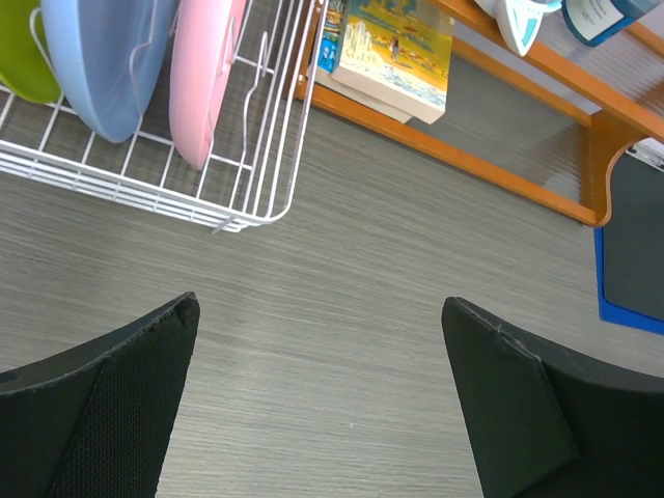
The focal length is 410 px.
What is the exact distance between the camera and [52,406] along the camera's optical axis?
6.7cm

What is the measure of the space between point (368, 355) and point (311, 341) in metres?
0.063

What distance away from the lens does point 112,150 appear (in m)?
0.347

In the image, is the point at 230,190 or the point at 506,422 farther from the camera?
the point at 230,190

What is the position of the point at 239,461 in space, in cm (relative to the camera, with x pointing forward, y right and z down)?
(34.0, -7.9, 17.6)

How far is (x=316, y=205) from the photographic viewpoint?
1.383 feet

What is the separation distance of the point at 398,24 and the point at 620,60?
25.6cm

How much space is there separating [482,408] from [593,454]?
44 millimetres

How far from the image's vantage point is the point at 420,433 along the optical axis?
0.418 meters

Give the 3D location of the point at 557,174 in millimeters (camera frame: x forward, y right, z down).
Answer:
(590, 328, -112)

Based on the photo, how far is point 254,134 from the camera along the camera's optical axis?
0.408 meters

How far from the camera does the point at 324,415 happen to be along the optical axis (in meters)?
0.379

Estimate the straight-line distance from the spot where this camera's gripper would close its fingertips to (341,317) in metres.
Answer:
0.263

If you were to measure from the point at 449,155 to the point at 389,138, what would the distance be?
7.5 centimetres

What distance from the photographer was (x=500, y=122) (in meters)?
0.560

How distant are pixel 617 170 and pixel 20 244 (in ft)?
2.624

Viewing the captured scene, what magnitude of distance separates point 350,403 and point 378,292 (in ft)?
0.377

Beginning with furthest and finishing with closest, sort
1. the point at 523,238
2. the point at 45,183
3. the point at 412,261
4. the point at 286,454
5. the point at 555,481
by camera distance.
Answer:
1. the point at 523,238
2. the point at 412,261
3. the point at 286,454
4. the point at 45,183
5. the point at 555,481

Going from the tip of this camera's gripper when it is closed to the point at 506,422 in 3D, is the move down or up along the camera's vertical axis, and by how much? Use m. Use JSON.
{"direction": "down", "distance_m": 0.023}

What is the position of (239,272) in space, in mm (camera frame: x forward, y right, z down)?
(373, -86, 19)

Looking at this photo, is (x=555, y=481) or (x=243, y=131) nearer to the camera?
(x=555, y=481)

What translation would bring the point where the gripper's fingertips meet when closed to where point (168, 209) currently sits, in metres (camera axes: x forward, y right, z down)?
(0.160, -0.122, -0.050)

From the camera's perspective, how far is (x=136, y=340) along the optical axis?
0.098 metres

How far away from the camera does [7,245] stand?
0.303 metres

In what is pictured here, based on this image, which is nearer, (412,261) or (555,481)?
(555,481)

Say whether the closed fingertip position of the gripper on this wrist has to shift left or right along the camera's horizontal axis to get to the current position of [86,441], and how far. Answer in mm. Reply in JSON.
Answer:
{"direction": "left", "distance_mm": 44}

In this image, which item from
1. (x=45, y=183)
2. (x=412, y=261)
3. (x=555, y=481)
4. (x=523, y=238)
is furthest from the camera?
(x=523, y=238)
